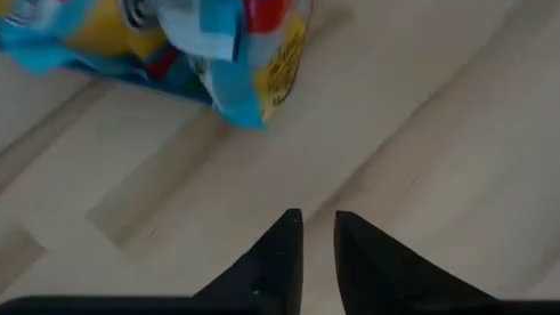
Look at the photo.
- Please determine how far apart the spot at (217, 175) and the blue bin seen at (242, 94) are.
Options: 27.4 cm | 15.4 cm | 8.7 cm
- 8.7 cm
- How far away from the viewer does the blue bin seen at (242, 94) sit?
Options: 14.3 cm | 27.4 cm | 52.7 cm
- 14.3 cm
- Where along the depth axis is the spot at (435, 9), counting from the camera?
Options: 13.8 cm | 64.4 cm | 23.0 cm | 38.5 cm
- 23.0 cm
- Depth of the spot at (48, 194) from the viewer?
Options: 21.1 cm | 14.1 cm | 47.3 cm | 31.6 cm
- 21.1 cm
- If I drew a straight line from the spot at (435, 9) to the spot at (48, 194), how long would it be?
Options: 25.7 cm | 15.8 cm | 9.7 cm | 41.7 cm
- 25.7 cm
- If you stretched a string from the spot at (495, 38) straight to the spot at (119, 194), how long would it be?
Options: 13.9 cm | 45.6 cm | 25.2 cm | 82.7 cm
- 25.2 cm
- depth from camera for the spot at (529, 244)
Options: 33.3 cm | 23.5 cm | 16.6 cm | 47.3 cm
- 23.5 cm
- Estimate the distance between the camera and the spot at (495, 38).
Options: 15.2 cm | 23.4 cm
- 23.4 cm
